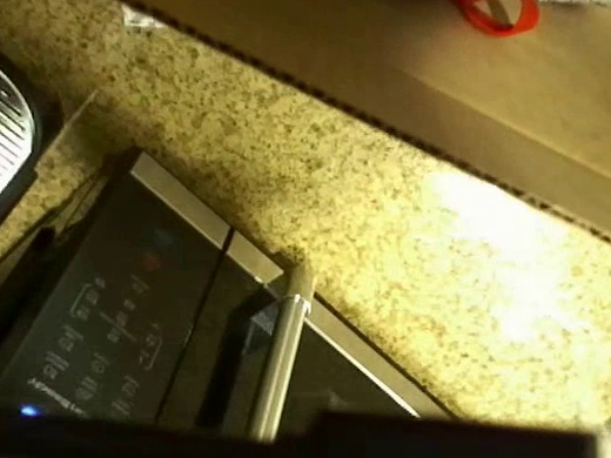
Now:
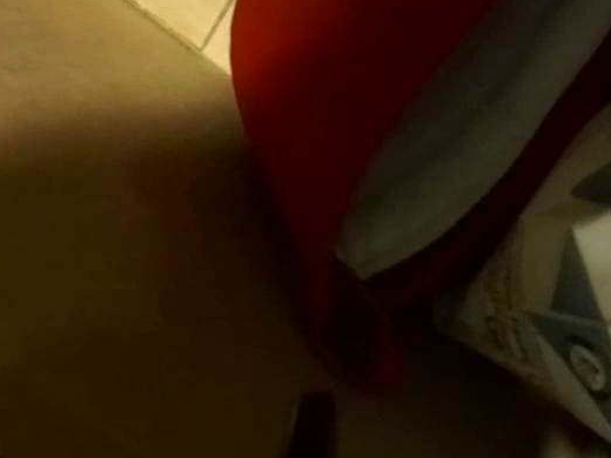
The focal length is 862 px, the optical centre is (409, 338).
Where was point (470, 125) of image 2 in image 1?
out of view
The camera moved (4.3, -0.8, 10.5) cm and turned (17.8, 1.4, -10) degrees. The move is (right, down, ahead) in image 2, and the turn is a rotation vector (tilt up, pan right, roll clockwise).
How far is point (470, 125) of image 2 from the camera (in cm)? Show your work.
Same point in image 1: out of view, so can't triangulate
Depth ~ 26.0 cm
